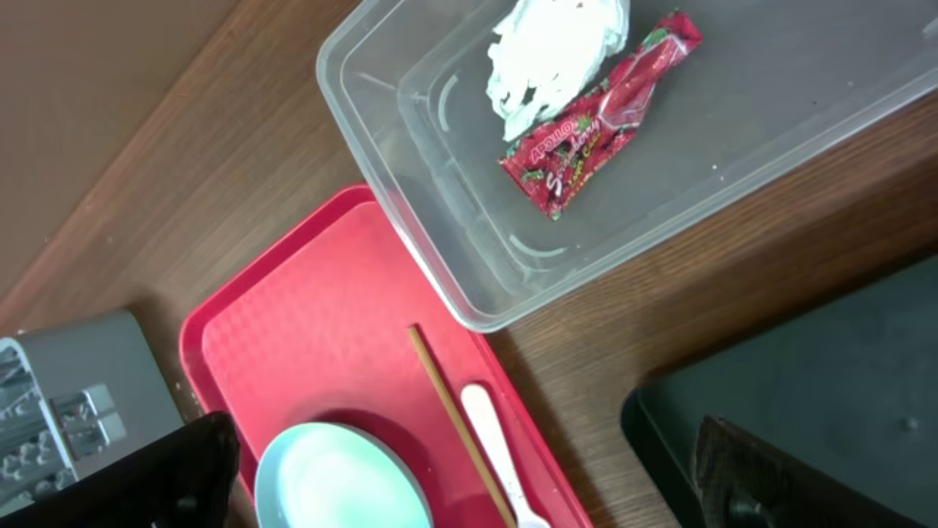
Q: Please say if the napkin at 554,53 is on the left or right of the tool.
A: Right.
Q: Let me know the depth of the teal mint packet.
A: Not in the image.
